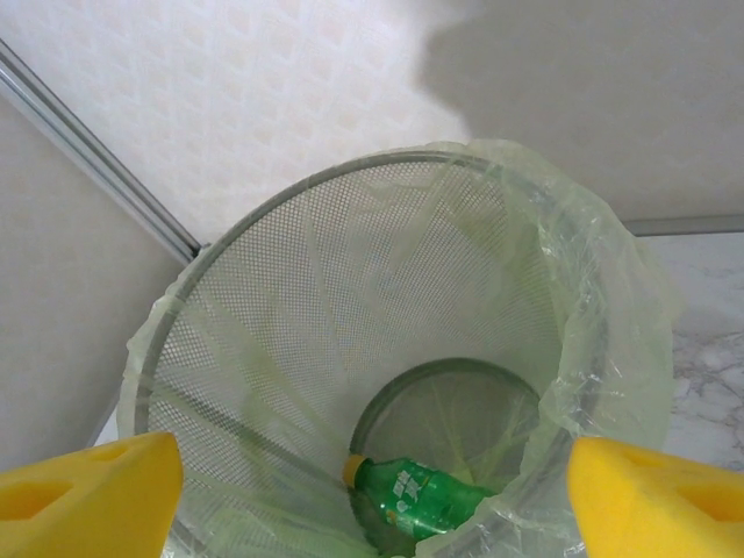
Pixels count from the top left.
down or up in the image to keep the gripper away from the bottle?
up

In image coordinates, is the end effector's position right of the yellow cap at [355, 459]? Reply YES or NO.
YES

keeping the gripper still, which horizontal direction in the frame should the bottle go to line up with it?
left

